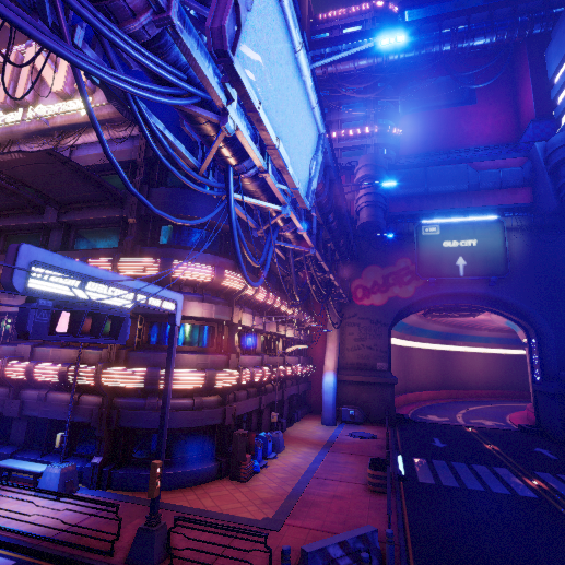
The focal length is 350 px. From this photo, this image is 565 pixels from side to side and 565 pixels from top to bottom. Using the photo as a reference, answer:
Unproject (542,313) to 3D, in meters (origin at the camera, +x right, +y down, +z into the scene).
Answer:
(22.12, 2.58, 29.92)

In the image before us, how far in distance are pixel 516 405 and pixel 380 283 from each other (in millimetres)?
34860

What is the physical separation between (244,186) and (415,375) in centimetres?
4853

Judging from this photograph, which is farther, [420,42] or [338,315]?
[420,42]

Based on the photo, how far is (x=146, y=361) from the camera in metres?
15.0

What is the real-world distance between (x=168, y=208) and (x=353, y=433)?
2057cm

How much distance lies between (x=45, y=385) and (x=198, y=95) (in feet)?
49.8

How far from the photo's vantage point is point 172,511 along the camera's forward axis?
12.4 meters

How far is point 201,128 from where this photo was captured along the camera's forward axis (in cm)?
855

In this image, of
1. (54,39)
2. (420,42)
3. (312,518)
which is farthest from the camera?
(420,42)

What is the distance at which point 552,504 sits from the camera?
49.9 feet

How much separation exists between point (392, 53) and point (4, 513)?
54734 mm

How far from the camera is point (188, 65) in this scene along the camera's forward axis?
692 centimetres

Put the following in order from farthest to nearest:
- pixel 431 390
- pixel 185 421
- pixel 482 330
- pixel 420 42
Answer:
pixel 482 330 > pixel 431 390 > pixel 420 42 > pixel 185 421

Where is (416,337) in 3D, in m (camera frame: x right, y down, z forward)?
(19.96, 8.08, 52.21)

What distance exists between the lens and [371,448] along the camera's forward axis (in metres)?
22.4

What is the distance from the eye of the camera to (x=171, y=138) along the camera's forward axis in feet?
29.1

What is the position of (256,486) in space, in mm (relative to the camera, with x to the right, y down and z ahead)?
(-1119, 8691, 15070)

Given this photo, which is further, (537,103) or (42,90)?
(537,103)

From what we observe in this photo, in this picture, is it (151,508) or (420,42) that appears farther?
(420,42)

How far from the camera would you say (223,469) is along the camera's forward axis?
1591 centimetres

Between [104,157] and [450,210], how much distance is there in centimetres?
3194

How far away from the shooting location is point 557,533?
41.2 ft
